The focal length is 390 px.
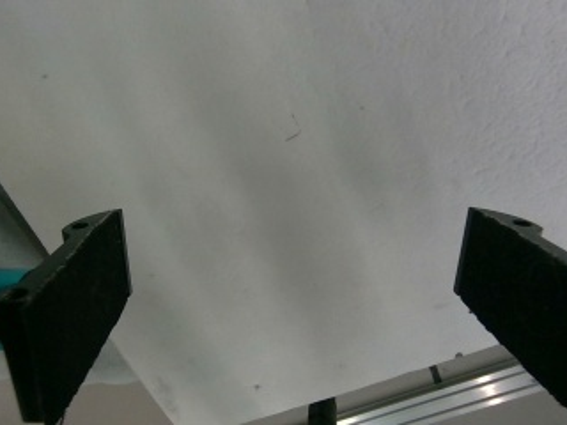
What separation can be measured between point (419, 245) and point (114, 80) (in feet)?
0.369

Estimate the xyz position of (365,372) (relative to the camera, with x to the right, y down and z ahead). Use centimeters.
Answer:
(3.2, 6.2, 15.2)

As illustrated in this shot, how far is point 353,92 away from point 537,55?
53 mm

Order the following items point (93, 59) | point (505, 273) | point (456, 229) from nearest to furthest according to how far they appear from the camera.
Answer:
point (505, 273), point (93, 59), point (456, 229)

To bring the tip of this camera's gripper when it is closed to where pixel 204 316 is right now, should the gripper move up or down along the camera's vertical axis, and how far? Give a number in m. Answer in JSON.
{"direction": "down", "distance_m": 0.032}

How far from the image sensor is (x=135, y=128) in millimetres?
119

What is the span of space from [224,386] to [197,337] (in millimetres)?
25

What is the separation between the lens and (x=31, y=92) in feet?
0.373

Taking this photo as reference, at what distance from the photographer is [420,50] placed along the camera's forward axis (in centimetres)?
11.6

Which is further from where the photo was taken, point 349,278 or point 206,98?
point 349,278

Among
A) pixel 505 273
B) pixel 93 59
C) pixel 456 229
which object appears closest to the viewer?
pixel 505 273

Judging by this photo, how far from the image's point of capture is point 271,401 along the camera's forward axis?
0.510 ft

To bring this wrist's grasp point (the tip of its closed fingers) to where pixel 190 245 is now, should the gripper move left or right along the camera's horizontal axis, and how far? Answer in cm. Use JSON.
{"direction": "left", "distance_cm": 3.2}

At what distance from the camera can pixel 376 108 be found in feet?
0.394

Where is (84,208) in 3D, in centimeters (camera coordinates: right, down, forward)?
(-6.8, -0.2, 12.7)

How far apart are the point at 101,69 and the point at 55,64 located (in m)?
0.014

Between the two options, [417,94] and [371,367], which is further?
[371,367]

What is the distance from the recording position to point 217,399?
0.155 meters

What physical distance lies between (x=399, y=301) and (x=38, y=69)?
0.468 ft

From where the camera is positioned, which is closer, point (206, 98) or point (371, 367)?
point (206, 98)

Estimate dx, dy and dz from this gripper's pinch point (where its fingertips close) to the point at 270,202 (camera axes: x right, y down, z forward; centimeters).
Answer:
(-0.4, -1.0, 1.6)

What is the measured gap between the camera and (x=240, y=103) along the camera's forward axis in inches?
4.64

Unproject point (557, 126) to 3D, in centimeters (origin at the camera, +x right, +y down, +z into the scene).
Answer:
(8.3, -2.6, 12.4)

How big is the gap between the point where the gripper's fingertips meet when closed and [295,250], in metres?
0.023

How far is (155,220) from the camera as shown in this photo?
12.9 centimetres

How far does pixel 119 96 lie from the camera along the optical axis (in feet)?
0.379

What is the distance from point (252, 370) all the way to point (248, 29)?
12.2 cm
